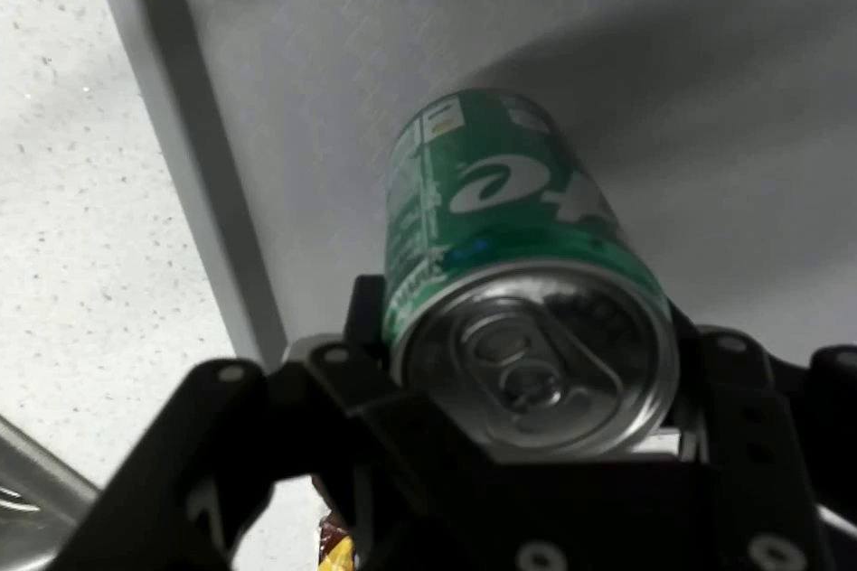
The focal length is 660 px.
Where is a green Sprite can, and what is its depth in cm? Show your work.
Location: (529, 334)
Edges: (391, 362), (616, 221)
Span in the image = √((616 − 391)² + (362 − 221)²) = 266 px
Real span ≈ 5.5 cm
Depth = focal length × real span ÷ span in the image = 660 × 5.5 ÷ 266 = 13.6 cm
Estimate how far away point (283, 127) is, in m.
0.249
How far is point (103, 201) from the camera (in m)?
0.272
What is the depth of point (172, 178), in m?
0.265
